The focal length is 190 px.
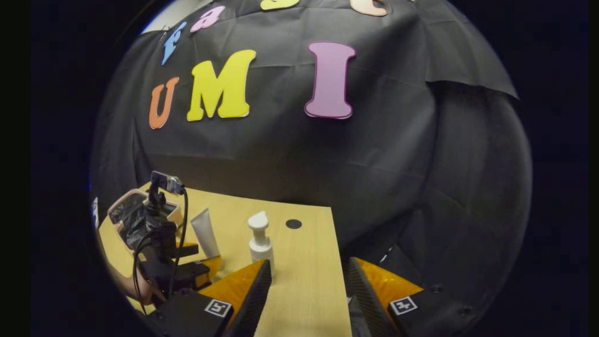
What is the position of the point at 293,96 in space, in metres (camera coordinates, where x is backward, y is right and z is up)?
(-0.644, -0.025, 0.294)

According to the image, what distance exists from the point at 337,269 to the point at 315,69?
2.379 ft

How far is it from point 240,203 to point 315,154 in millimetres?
381

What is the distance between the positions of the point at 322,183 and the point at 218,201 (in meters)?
0.44

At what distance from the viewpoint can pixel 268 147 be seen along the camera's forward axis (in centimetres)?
72.1

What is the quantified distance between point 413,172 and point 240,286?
31.71 inches

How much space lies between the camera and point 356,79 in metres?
0.60

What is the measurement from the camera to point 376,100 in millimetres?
629

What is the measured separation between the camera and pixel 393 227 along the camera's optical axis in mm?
780

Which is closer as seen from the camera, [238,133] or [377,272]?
[377,272]

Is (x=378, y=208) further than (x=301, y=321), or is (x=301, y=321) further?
(x=378, y=208)

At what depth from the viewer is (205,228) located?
34.5 cm

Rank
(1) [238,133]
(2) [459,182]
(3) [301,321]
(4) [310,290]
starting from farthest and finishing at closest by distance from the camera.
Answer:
(1) [238,133] > (2) [459,182] > (4) [310,290] > (3) [301,321]

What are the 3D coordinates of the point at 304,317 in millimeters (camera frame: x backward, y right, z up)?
(-276, 5, -342)

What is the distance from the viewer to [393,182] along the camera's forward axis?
2.336ft

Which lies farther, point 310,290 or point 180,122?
point 180,122

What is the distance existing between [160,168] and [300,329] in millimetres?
1044

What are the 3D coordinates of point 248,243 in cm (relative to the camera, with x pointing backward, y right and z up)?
(-51.7, -15.7, -24.8)

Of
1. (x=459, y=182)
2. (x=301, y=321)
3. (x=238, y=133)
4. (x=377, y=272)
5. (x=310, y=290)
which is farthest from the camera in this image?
(x=238, y=133)

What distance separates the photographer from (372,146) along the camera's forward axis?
0.68m

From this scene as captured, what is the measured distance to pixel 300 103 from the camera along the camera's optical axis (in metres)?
0.65

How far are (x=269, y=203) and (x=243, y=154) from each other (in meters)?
0.25

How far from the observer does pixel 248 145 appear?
2.390 ft
